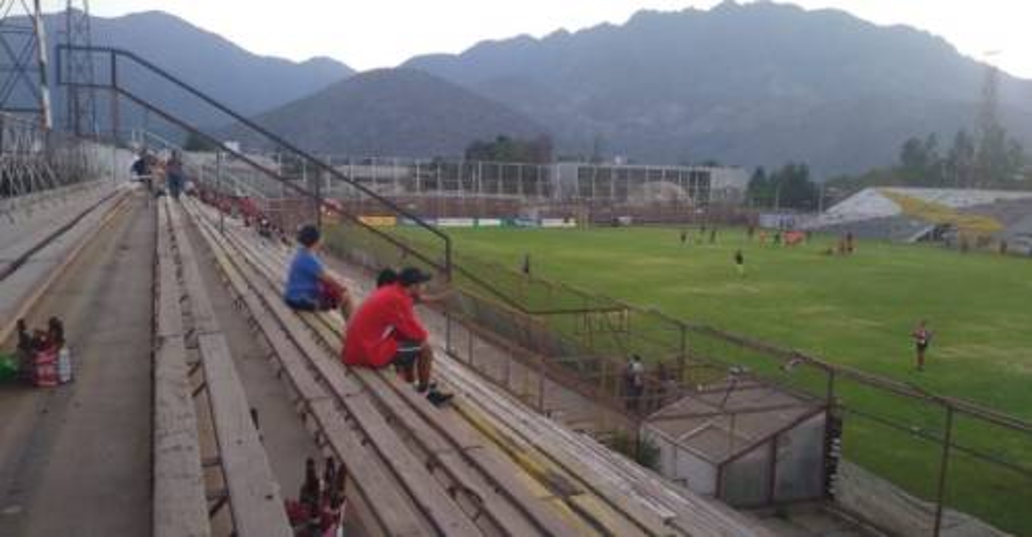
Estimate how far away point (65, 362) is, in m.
5.66
